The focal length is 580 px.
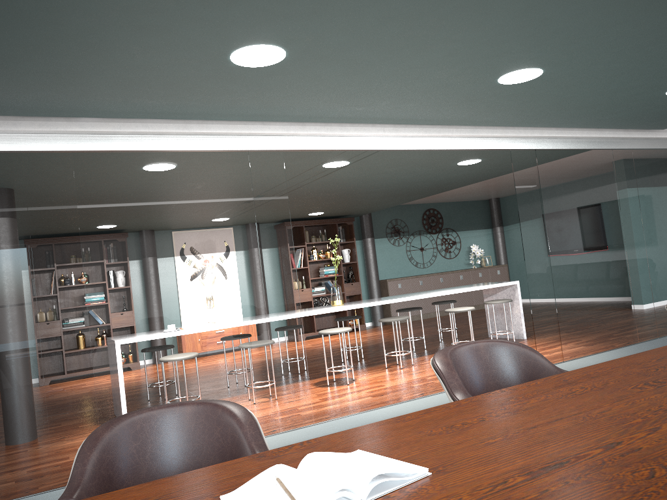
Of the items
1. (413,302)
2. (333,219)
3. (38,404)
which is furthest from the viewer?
(413,302)

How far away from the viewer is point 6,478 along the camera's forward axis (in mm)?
2910

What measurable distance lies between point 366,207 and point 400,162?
365cm

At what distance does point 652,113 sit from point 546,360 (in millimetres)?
3768

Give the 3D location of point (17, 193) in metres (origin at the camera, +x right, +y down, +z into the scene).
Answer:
(-1.67, -0.30, 3.05)

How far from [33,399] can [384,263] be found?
330 inches

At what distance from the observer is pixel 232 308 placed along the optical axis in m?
3.53

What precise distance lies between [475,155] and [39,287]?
4109 mm

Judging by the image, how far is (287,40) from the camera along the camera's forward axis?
2426 millimetres

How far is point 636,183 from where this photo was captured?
543cm

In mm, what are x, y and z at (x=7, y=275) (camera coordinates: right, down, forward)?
(-1689, 130, 2993)

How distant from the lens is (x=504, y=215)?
12176 mm

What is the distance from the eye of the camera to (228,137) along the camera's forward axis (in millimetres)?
3595

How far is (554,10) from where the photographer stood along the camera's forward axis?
8.01 feet

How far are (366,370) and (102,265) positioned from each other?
3462 mm

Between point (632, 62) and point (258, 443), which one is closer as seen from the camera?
point (258, 443)

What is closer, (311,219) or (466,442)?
(466,442)

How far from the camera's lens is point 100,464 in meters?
1.27

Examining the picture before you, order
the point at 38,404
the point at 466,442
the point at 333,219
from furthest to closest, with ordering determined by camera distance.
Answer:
1. the point at 333,219
2. the point at 38,404
3. the point at 466,442

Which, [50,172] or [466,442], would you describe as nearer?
[466,442]

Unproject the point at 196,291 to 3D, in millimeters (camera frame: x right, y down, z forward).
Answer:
(-815, 246, 3435)

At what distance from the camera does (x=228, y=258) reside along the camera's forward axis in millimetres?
3546

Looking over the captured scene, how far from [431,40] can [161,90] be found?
1.32 metres
